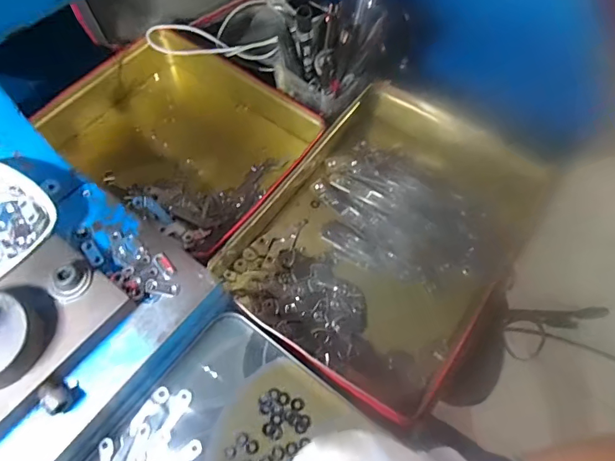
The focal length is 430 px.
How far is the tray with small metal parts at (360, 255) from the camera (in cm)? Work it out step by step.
Opposite edges: (469, 120), (307, 364)
Actual size: about 30.8 cm
Size in pixels = sqrt((469 - 307)^2 + (364 - 120)^2) = 293 px
Distance = focal length * actual size / size in pixels = 430 * 30.8 / 293 = 45.2 cm
